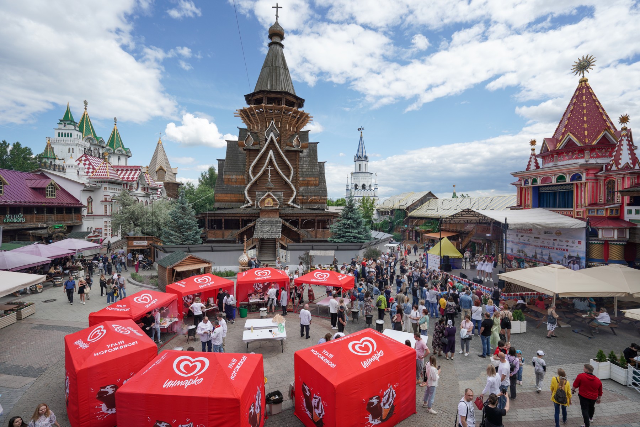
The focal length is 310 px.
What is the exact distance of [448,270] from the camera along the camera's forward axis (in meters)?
23.4

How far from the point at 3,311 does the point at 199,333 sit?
34.9ft

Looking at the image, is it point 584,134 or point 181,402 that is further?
point 584,134

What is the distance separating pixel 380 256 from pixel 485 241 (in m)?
12.5

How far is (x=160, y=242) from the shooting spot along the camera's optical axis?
1083 inches

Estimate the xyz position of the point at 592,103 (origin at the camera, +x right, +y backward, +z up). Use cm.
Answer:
(1801, -2036, 725)

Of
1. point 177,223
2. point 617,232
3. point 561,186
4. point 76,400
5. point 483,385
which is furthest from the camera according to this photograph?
point 177,223

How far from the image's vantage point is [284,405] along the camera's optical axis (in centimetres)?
752

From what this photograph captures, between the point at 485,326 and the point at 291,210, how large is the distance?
24.7 metres

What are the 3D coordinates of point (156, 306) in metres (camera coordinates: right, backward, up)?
(-5.71, -10.74, -3.23)

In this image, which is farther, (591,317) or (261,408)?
(591,317)

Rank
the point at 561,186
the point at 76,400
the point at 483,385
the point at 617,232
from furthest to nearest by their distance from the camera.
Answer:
1. the point at 561,186
2. the point at 617,232
3. the point at 483,385
4. the point at 76,400

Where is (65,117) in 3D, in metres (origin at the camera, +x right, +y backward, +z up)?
(-60.79, -73.62, 22.90)

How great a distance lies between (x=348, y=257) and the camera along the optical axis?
24047 millimetres

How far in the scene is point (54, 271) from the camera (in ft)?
65.9

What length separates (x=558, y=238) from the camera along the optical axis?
19891 mm

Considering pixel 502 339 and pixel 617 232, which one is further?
pixel 617 232

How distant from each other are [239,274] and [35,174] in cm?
3413

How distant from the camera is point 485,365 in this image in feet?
30.3

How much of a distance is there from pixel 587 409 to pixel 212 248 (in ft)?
69.9

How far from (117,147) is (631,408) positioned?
94.6 m

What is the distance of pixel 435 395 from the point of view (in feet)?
25.9

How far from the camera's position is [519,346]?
10680 mm
